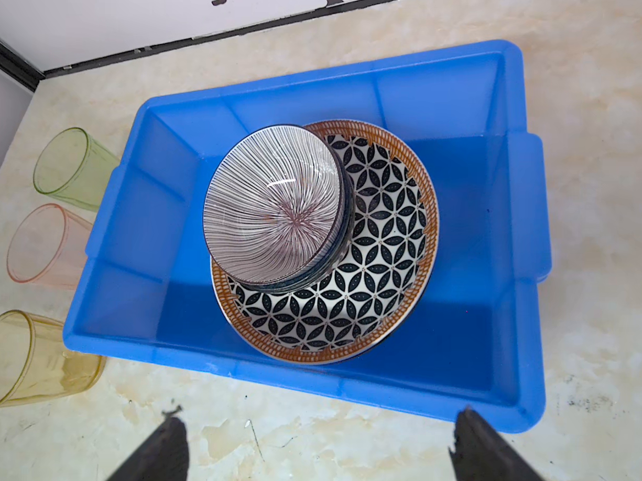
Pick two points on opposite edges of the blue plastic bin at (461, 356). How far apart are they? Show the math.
True span ≈ 23.8 cm
Edge pixels: (300, 390), (362, 63)
Apparent span = sqrt((362 - 300)^2 + (390 - 63)^2) = 333 px
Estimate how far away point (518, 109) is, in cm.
23.4
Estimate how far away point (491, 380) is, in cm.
26.4
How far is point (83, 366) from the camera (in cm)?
37.6
